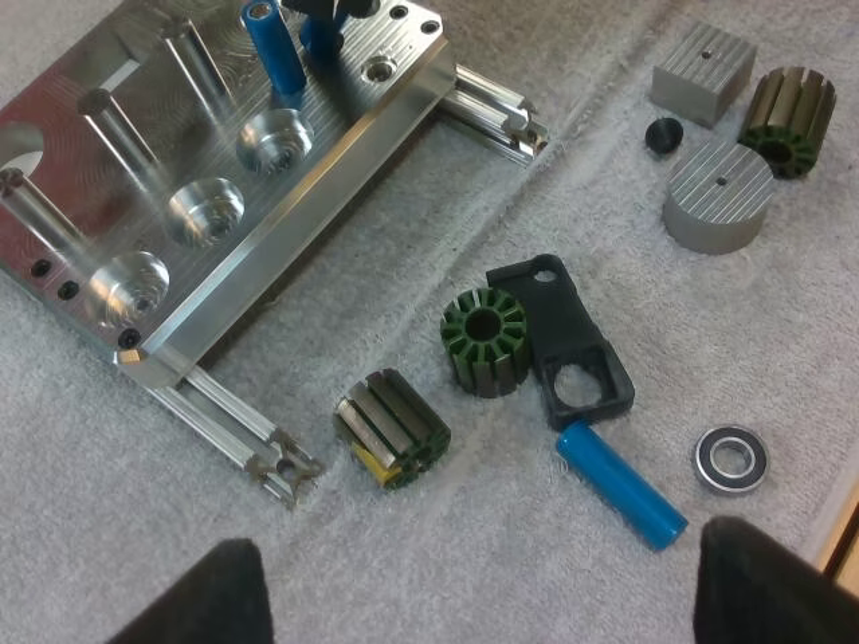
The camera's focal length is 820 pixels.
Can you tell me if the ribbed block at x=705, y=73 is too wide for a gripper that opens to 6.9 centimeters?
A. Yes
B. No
B
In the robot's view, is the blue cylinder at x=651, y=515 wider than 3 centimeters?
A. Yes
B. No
B
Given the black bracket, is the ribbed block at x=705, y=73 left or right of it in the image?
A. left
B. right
B
